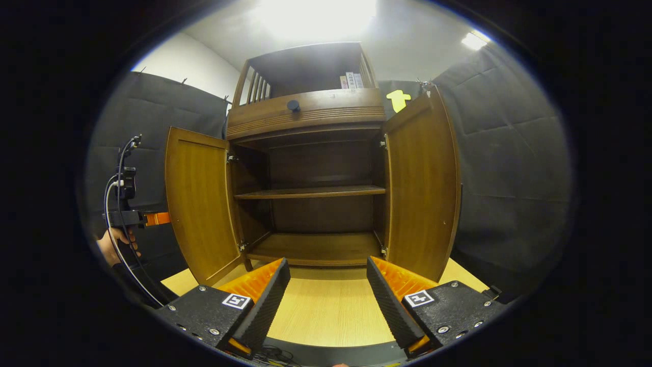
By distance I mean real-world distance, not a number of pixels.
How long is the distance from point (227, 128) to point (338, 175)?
531mm

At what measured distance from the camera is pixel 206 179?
0.359 meters

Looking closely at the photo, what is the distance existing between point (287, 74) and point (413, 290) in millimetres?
1033

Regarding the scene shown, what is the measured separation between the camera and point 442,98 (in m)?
0.177

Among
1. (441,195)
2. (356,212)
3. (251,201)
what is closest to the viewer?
(441,195)

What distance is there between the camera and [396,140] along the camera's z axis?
39.1cm

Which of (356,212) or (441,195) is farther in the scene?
(356,212)

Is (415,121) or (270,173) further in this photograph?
(270,173)

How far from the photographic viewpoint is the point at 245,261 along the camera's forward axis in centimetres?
50.7

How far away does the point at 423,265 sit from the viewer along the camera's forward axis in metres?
0.268

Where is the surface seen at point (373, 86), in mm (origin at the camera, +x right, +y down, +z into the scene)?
(176, -435, 494)

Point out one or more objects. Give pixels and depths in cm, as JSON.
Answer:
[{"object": "table", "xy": [326, 310], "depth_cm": 35.9}, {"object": "dark knob", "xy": [293, 105], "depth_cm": 41.4}, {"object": "brown wooden shoe cabinet", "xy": [326, 113], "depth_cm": 44.2}]

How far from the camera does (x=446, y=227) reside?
208 millimetres

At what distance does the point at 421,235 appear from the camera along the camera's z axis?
293mm

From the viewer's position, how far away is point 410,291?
7.5cm

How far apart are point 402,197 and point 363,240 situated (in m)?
0.382

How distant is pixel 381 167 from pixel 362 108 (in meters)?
0.235

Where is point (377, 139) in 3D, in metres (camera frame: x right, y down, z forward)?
(0.183, -0.196, 0.545)
